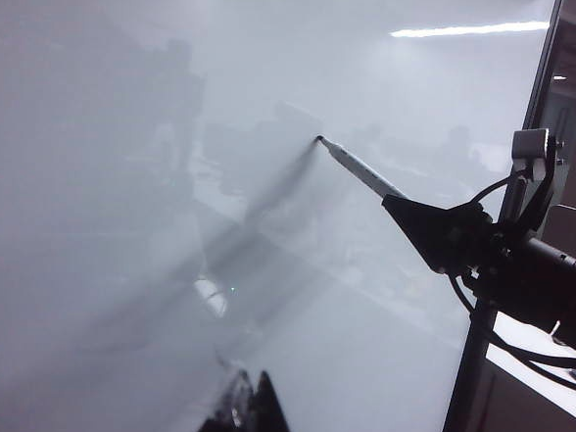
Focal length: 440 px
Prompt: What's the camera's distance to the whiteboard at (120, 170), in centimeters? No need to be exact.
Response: 33

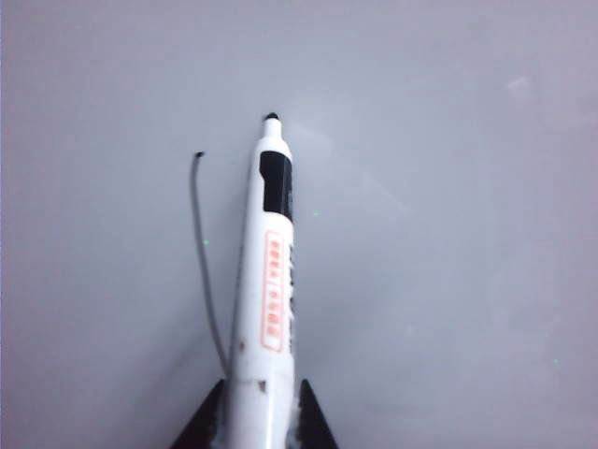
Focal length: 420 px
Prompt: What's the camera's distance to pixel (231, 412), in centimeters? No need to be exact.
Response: 8

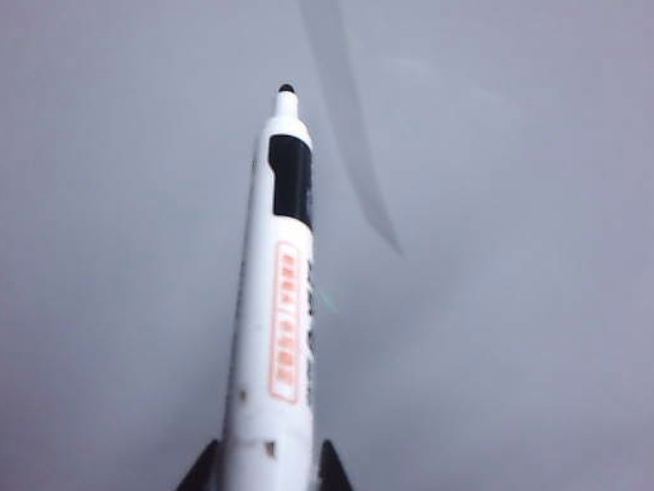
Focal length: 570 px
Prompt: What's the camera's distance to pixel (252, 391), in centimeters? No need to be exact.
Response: 9

